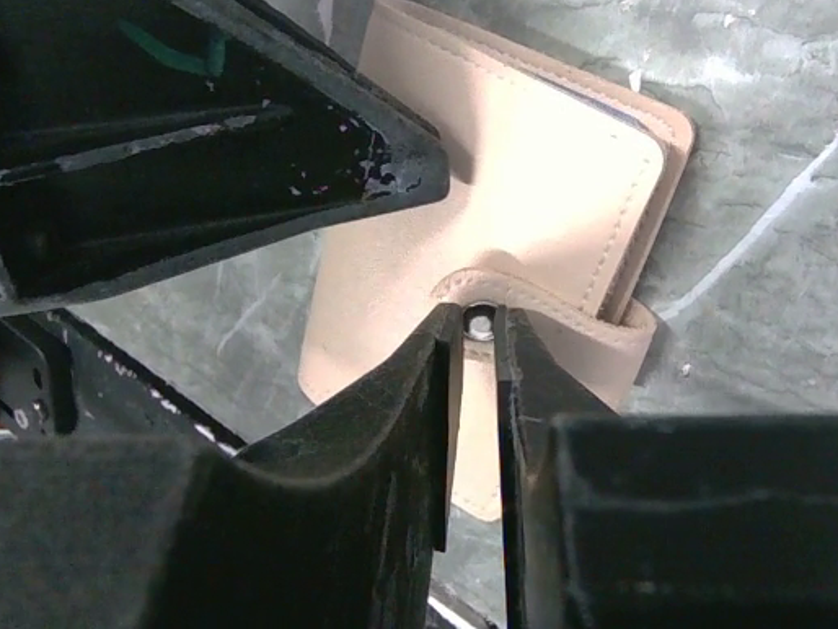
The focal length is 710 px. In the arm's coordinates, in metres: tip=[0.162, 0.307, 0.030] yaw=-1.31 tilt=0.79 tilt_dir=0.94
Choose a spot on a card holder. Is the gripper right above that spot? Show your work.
Card holder: at (568, 149)
Going straight down, the gripper lands at: (536, 290)
Offset right in the image: about 0.016 m
Offset up in the image: about 0.037 m
Image right, in the arm's axes = (cos(yaw), sin(yaw)) = (cos(-1.31), sin(-1.31)) = (0.258, -0.966)
Image up, in the arm's axes = (-sin(yaw), cos(yaw)) = (0.966, 0.258)
Move = offset right * image right + offset up * image up = 0.016 * (0.258, -0.966) + 0.037 * (0.966, 0.258) = (0.040, -0.006) m
Goal = tip + move = (0.162, 0.307) + (0.040, -0.006) = (0.202, 0.301) m
Distance to move = sqrt(0.040^2 + (-0.006)^2) = 0.040 m
Lined up (within 0.02 m)? 0.040 >= 0.02, so no
